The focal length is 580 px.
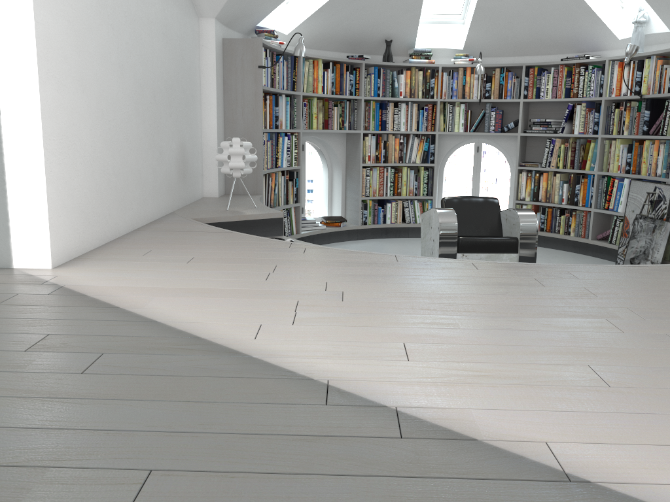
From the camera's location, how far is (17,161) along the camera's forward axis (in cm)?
236

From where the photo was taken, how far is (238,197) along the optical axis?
16.6 feet

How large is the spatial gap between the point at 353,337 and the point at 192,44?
3.58m

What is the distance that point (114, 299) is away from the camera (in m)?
2.03

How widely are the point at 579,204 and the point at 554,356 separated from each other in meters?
5.21

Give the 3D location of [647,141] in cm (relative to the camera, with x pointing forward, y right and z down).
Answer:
(555, 299, -88)

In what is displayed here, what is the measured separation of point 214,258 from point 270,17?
12.4 feet

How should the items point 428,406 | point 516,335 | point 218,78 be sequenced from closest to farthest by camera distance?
point 428,406 < point 516,335 < point 218,78

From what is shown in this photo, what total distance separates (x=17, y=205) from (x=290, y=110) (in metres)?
3.86

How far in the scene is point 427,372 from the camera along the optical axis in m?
1.46

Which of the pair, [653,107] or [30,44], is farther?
[653,107]

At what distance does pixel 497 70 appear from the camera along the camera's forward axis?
6.63m

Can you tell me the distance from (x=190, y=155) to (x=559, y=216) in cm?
419

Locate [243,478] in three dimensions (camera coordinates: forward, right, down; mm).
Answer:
(1006, -158, 426)

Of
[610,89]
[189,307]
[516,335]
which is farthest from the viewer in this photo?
[610,89]

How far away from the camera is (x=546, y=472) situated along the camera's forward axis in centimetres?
104

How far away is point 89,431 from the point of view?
45.4 inches

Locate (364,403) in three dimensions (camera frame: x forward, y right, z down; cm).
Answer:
(129, 7, 38)

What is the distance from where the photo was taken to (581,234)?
248 inches

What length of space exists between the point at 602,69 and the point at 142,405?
19.8 feet

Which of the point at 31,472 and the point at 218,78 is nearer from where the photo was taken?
the point at 31,472

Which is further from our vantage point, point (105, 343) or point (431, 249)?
point (431, 249)

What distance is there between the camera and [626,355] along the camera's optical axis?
5.24 ft
